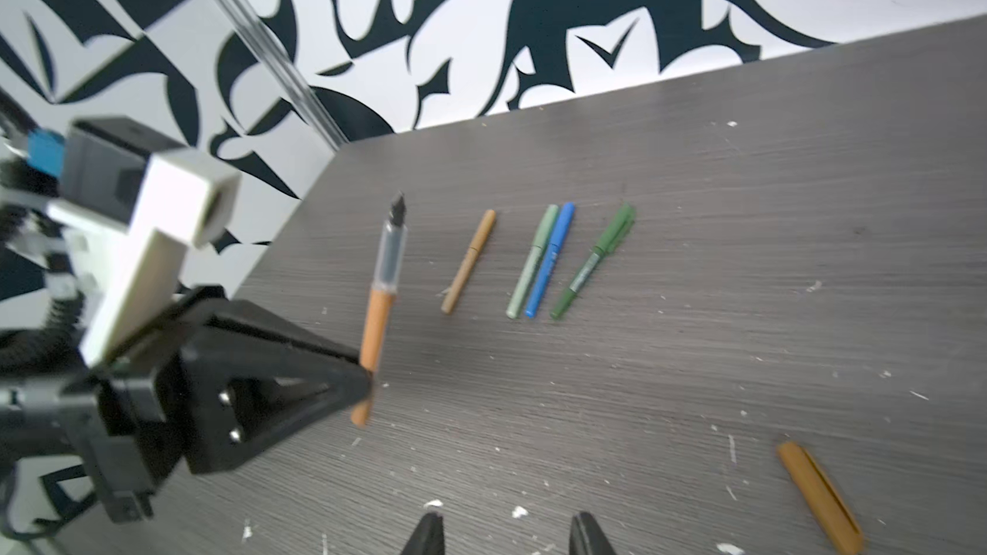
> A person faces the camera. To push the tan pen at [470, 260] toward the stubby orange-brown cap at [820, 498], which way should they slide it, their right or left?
Left
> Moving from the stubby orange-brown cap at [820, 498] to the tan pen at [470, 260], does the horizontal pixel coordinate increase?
No
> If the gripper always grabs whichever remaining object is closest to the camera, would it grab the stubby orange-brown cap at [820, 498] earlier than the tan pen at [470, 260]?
Yes
